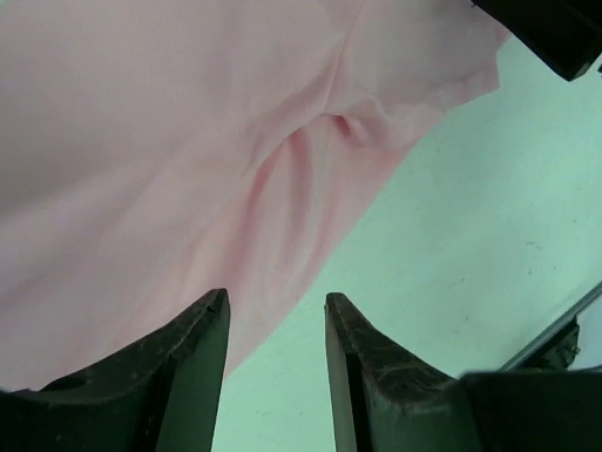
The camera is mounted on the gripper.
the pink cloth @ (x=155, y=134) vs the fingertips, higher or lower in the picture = higher
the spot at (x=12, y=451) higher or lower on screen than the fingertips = lower
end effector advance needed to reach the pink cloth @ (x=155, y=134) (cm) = 10
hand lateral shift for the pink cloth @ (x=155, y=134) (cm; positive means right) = -6
